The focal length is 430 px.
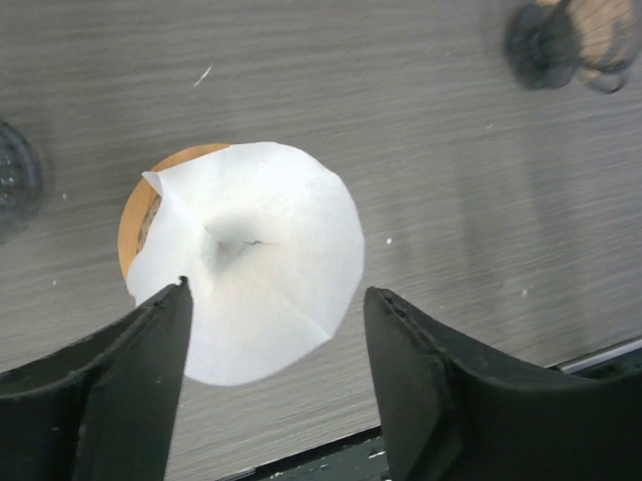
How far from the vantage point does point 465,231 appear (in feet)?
1.602

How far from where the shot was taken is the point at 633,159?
569 mm

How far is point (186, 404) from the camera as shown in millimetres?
393

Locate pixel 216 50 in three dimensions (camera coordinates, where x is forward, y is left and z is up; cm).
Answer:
(38.7, 9.6, 17.3)

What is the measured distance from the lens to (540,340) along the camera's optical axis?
53.3cm

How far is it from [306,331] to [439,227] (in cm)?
31.1

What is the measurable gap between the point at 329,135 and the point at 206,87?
0.125 m

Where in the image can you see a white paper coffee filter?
(250, 256)

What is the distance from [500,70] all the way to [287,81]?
24.7 cm

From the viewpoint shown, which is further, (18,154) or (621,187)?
(621,187)

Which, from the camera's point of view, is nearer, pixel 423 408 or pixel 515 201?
pixel 423 408

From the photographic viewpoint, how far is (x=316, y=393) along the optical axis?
438mm

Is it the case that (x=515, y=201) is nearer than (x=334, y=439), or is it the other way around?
(x=334, y=439)

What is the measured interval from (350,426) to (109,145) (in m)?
0.360

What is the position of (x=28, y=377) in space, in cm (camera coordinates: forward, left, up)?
(6.7, 4.8, -2.3)

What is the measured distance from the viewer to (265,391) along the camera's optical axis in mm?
419

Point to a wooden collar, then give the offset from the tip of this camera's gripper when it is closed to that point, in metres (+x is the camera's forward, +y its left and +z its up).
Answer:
[132,215], offset (0.092, 0.093, 0.033)

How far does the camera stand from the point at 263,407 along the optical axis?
1.374ft

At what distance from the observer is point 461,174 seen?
1.585 feet
